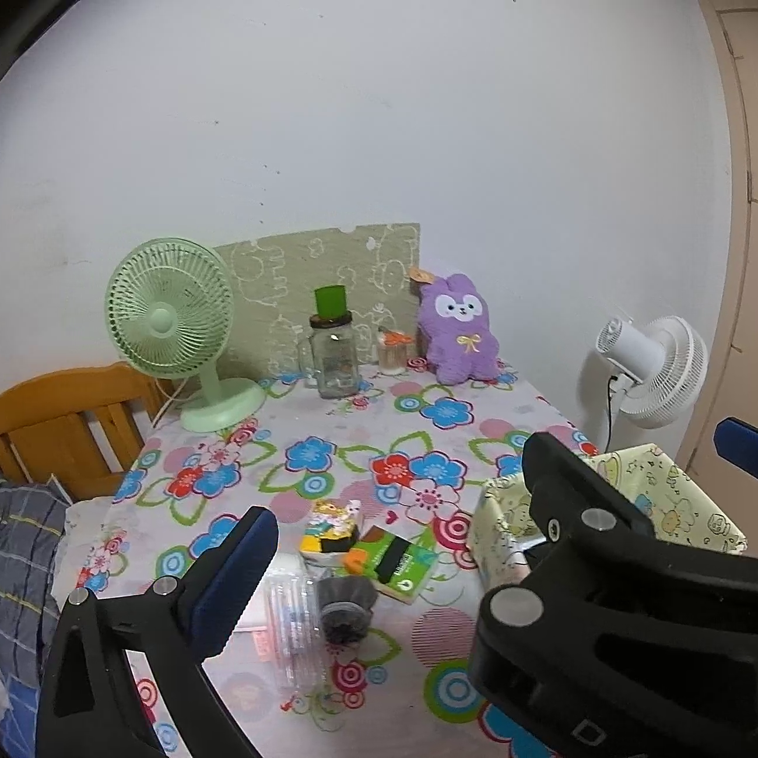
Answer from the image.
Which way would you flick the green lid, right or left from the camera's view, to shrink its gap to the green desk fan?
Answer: left
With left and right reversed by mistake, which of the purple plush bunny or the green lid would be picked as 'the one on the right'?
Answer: the green lid
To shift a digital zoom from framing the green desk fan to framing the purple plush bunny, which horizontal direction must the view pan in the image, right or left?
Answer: right
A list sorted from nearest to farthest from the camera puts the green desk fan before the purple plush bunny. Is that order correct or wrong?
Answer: correct
